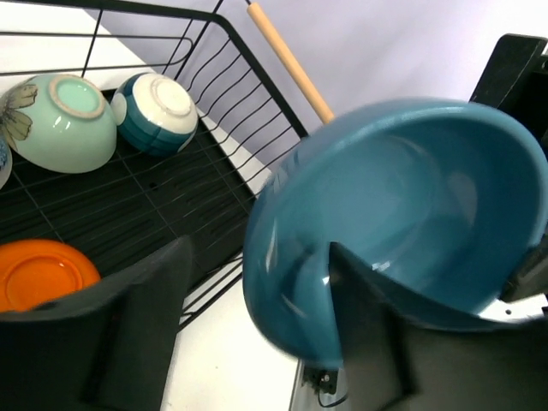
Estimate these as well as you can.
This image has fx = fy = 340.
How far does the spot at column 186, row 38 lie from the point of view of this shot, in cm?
49.3 cm.
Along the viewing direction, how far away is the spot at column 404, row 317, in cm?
6.7 cm.
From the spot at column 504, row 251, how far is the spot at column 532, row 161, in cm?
4.2 cm.
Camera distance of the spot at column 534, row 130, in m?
0.188 m.
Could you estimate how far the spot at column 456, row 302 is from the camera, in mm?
148 mm.
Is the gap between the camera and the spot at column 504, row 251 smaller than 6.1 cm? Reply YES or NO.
NO.
